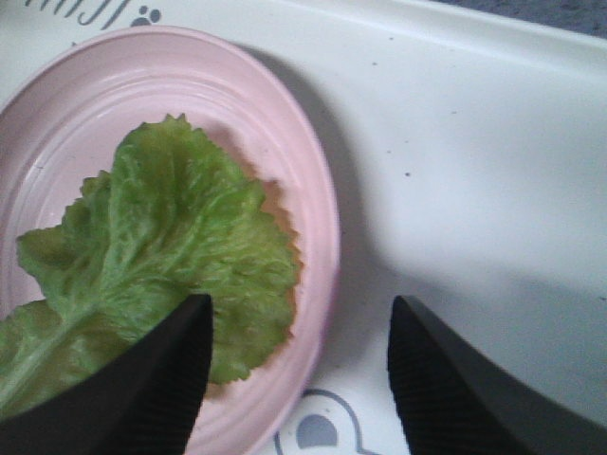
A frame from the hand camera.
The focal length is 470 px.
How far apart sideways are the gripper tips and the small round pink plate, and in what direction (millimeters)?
88 millimetres to the left
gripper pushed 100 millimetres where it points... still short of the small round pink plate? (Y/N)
Y
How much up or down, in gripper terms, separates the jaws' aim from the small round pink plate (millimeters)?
49 millimetres up
